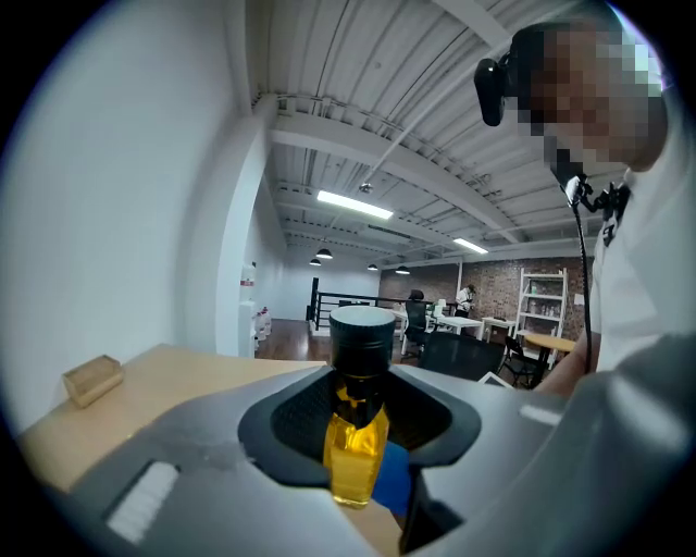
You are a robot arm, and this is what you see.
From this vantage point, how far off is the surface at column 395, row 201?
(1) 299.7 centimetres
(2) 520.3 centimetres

1

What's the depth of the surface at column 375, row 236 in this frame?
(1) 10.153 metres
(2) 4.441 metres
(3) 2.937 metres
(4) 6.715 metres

2

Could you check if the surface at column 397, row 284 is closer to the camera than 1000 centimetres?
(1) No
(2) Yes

2

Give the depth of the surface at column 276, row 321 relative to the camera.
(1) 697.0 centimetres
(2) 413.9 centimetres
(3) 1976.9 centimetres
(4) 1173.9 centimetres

2

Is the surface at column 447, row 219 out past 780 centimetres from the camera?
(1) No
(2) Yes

1

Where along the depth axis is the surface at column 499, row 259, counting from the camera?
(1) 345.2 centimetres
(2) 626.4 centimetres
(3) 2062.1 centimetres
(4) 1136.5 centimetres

1

